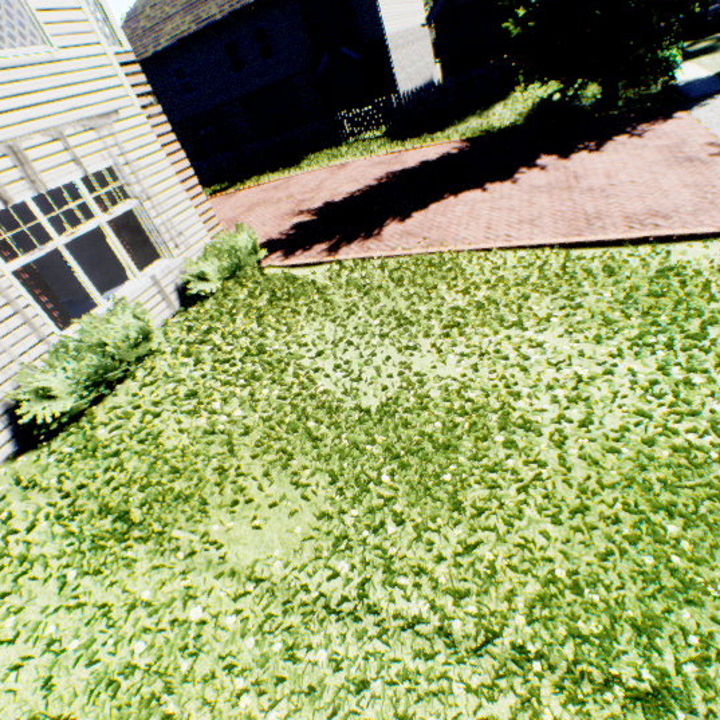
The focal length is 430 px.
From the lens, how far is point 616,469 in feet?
13.6

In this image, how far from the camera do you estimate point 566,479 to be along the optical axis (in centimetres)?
413

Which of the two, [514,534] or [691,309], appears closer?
[514,534]

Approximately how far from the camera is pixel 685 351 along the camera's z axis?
5.23 metres

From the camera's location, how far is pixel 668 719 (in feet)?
8.93

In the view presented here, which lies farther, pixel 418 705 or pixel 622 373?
pixel 622 373

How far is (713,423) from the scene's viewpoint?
4.28 metres

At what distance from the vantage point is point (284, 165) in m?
21.3

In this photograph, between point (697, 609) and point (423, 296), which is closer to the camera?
point (697, 609)

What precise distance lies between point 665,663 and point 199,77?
102 feet

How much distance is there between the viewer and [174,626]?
3.79 meters

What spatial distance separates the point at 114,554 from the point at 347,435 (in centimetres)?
269

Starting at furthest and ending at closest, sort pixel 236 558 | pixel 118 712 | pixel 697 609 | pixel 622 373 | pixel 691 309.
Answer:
1. pixel 691 309
2. pixel 622 373
3. pixel 236 558
4. pixel 118 712
5. pixel 697 609

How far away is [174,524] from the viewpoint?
455cm

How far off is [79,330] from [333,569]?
5.68 m

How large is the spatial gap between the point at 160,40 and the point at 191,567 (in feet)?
101

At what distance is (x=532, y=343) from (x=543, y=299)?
113 centimetres

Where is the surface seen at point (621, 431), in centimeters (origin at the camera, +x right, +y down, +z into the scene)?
(274, 74, 448)

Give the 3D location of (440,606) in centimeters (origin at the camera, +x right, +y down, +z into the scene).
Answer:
(65, 199, 348)

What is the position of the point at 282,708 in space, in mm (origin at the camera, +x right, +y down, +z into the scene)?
(-573, 2573, 3205)

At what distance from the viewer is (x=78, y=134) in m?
7.16

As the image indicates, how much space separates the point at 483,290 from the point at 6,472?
742 cm

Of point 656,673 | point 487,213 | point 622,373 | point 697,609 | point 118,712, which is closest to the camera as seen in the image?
point 656,673
